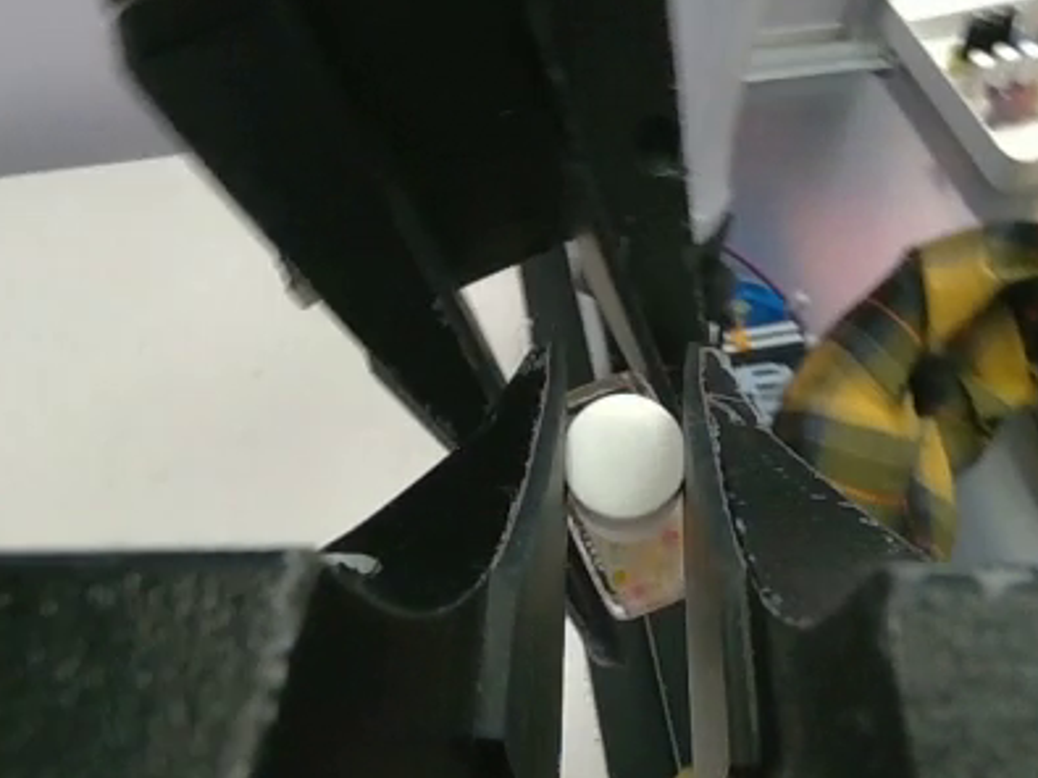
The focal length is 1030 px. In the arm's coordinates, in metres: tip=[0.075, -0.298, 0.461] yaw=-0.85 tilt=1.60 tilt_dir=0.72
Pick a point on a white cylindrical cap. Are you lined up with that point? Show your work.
White cylindrical cap: at (621, 440)
Going straight down, the gripper lands: below the picture
Error right in the picture: about -0.001 m
Error up in the picture: about -0.019 m (measured parallel to the ground, though from here the point appears above the landing spot)
Picture right, in the arm's axes = (cos(yaw), sin(yaw)) = (cos(-0.85), sin(-0.85)) = (0.660, -0.751)
Picture up, in the arm's axes = (-sin(yaw), cos(yaw)) = (0.751, 0.660)
Move = error right * picture right + error up * picture up = -0.001 * (0.660, -0.751) + (-0.019) * (0.751, 0.660) = (-0.015, -0.012) m
New position = tip + move = (0.075, -0.298) + (-0.015, -0.012) = (0.060, -0.310) m
Distance to move = sqrt((-0.015)^2 + (-0.012)^2) = 0.019 m
Lined up (within 0.02 m)? 0.019 < 0.02, so yes
